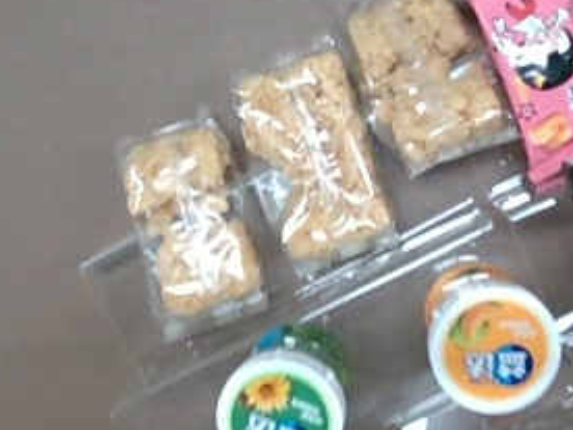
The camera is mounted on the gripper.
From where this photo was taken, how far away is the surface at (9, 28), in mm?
The surface at (9, 28) sits about 523 mm away.
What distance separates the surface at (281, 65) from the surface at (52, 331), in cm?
About 23 cm apart.
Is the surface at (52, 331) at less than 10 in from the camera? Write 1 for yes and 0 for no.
0
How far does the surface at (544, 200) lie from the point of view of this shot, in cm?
Around 42 cm.
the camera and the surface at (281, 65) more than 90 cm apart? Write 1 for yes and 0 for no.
0
